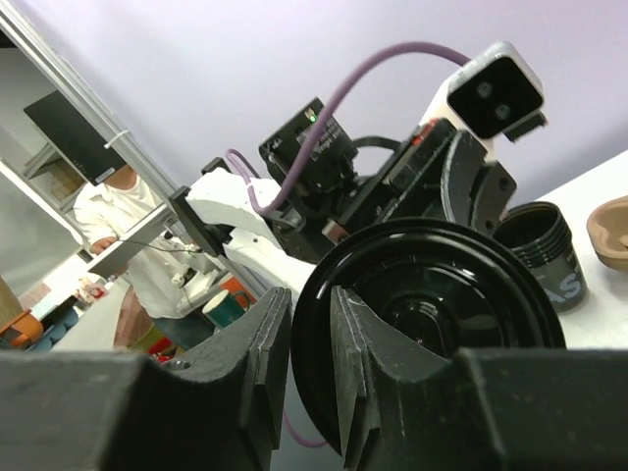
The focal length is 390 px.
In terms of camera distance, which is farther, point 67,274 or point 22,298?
point 67,274

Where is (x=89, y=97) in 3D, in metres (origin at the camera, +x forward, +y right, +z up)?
(0.696, -0.405, 0.249)

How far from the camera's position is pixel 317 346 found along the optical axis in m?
0.145

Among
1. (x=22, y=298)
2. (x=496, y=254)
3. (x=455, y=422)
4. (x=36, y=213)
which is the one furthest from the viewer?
(x=36, y=213)

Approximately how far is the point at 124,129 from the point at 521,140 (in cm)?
72.6

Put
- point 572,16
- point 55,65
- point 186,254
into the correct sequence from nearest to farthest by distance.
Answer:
point 572,16 → point 55,65 → point 186,254

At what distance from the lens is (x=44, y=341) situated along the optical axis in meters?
2.044

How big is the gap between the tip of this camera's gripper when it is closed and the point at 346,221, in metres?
0.084

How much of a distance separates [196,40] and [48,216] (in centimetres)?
257.6

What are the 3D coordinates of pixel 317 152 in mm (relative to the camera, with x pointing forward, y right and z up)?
(278, 4, 59)

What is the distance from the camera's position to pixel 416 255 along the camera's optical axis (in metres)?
0.148

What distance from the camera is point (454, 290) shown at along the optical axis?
0.483 feet

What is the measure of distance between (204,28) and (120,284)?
7.808 feet

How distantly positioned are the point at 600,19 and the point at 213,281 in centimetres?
123.8

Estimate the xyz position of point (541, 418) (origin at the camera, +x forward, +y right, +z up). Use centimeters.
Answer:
(2.9, 1.8, -1.4)

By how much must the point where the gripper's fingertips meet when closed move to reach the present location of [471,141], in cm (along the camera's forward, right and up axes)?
(6.3, 9.1, 7.0)

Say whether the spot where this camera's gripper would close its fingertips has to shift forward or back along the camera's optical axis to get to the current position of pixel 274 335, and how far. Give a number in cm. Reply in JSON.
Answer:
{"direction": "back", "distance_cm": 5.4}

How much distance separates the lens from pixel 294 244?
358mm

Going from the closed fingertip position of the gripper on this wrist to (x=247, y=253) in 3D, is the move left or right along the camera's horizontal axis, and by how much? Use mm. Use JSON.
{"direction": "left", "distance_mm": 87}

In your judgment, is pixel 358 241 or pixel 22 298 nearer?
pixel 358 241

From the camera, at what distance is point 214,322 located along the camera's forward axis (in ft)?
3.205

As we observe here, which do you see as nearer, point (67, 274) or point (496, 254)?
point (496, 254)

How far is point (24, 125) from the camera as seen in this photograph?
2352 mm

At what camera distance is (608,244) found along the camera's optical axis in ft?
1.413

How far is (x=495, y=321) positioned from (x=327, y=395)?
6.9cm

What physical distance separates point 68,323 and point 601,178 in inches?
99.88

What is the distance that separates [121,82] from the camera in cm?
69.9
